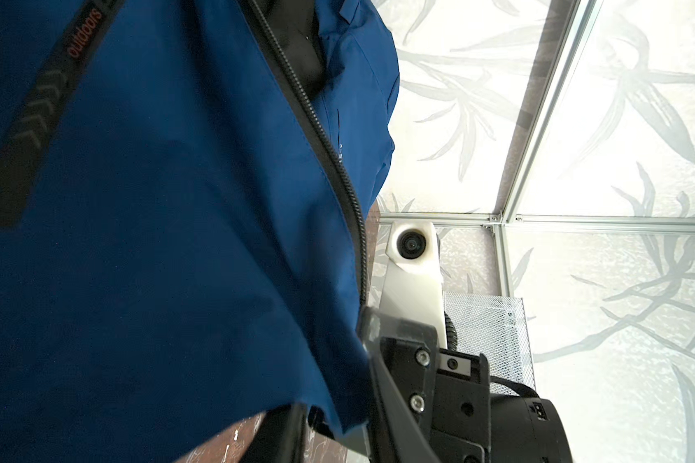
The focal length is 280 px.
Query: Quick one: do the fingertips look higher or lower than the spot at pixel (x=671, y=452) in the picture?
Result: higher
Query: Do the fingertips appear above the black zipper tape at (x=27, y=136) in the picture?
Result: no
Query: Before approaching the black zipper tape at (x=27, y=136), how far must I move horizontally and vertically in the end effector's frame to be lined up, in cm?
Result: 11.0 to the left and 6.7 up
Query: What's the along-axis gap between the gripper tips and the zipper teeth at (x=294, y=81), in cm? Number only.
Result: 6.7
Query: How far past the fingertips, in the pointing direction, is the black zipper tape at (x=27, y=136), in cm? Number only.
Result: 4.0
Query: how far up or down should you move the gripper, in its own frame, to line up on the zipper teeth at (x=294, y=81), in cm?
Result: 8.2 up
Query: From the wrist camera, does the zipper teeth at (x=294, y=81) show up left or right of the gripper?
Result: left
